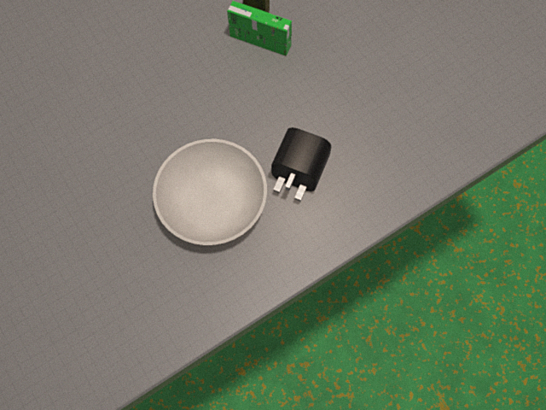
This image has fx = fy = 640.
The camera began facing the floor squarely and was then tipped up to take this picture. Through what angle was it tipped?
21°
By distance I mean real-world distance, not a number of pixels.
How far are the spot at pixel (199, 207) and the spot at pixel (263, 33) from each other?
19.3 cm
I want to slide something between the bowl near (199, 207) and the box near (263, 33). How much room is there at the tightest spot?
12.6 cm
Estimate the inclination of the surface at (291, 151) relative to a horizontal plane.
1°
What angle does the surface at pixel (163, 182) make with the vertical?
31°
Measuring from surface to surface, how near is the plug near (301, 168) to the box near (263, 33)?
10.2 cm
